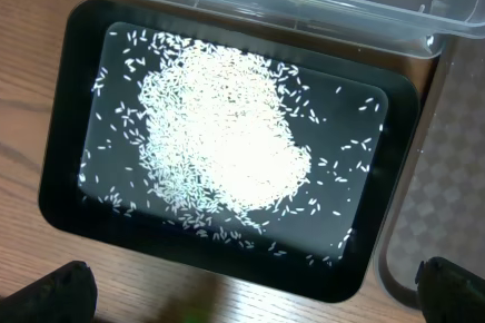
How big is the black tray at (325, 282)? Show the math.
Actual span ~ 28.3 cm
Edges: (55, 104), (392, 195)
Apparent span = sqrt((392 - 55)**2 + (195 - 104)**2) = 349 px
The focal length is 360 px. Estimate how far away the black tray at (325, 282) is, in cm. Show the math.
Distance from the camera = focal length * actual span / apparent span = 360 * 28.3 / 349 = 29.2 cm
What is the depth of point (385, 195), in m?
0.298
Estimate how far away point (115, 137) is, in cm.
31.8
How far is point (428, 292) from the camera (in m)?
0.092
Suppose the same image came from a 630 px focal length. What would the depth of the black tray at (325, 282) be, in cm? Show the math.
Distance from the camera = focal length * actual span / apparent span = 630 * 28.3 / 349 = 51.1 cm
